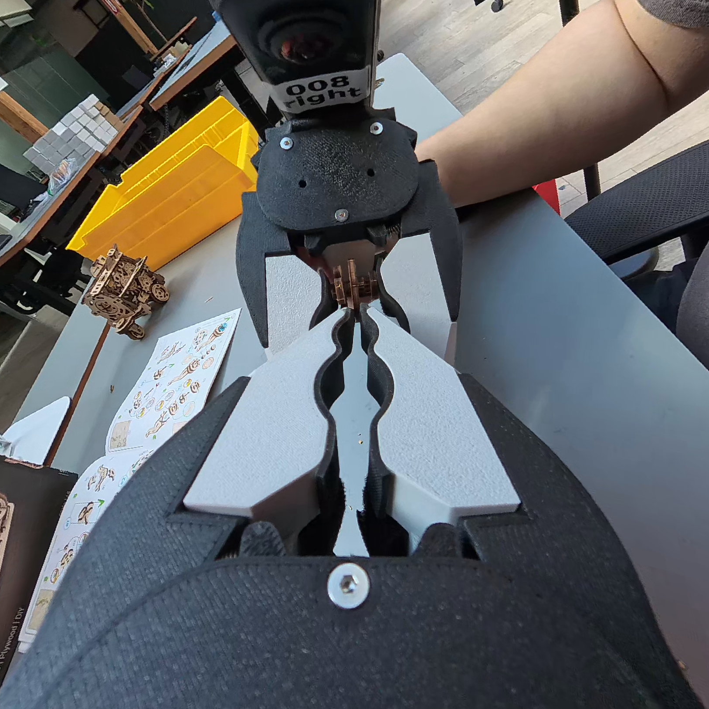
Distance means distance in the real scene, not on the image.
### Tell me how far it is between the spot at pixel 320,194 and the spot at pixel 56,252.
Just about 3131 millimeters.

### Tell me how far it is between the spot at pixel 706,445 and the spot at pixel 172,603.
Just about 201 millimeters.

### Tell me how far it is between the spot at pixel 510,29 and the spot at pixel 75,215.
Just about 2821 millimeters.

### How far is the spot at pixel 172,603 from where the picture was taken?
Maybe 50 millimeters.

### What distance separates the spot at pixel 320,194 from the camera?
Somewhere near 151 millimeters.

